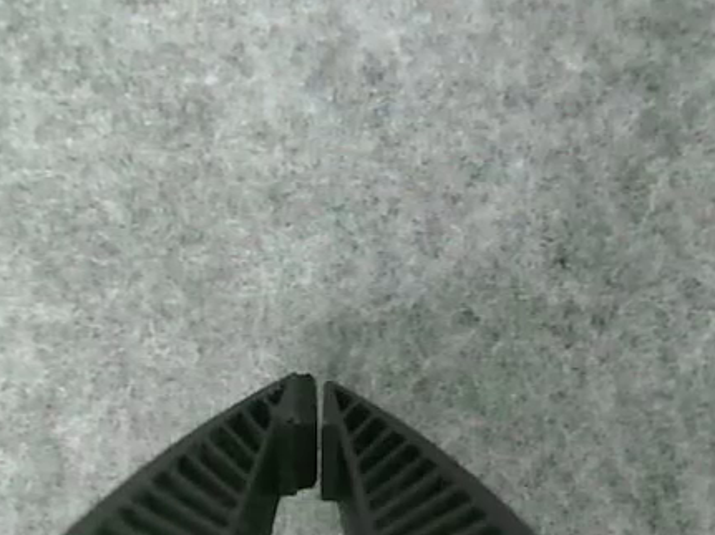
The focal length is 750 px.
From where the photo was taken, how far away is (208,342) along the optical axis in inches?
5.51

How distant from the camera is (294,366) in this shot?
139 millimetres

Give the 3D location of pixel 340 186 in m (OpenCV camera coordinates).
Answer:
(-0.003, -0.015, 0.142)

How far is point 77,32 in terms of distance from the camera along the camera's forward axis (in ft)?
0.487

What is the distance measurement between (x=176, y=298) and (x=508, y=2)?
8.5cm

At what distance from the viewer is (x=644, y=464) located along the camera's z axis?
0.438 feet

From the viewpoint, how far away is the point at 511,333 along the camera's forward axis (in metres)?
0.137

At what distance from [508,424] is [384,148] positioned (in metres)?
0.057

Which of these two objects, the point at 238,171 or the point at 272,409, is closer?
the point at 272,409

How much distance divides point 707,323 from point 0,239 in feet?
0.436

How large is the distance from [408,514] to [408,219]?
0.201 ft

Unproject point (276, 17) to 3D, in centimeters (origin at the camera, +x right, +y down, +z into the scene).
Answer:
(-1.6, -4.9, 14.7)

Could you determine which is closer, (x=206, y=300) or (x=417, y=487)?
(x=417, y=487)

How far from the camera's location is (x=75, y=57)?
0.148 metres

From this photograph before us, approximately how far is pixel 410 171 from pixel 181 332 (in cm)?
5.3

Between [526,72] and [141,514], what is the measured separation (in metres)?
0.103

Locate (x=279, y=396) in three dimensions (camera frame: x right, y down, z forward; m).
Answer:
(-0.013, 0.021, 0.122)

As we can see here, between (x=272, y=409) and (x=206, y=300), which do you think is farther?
(x=206, y=300)

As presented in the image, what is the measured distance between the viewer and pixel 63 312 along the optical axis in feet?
0.465

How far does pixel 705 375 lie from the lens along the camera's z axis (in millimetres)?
135

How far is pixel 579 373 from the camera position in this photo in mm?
136
